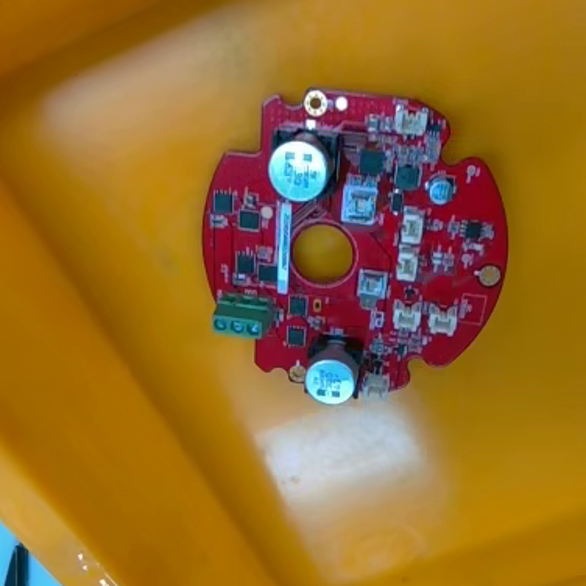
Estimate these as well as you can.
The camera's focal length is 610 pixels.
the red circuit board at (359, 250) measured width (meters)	0.090
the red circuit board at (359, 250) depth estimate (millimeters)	181
